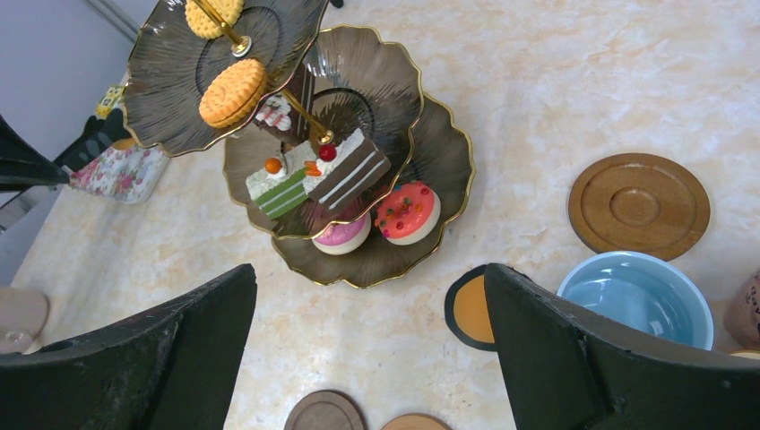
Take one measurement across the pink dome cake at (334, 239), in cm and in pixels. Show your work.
Real size ≈ 6.2 cm
Opposite edges: (315, 246), (369, 229)
Size in pixels = √((369 − 315)² + (246 − 229)²) = 57 px
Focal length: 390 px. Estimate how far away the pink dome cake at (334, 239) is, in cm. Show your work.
Depth = focal length × real size / size in pixels = 390 × 6.2 / 57 = 42.4 cm
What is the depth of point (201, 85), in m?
0.268
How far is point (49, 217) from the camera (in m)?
0.683
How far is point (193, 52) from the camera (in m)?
0.280
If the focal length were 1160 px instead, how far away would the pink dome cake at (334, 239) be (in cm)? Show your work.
Depth = focal length × real size / size in pixels = 1160 × 6.2 / 57 = 126.2 cm
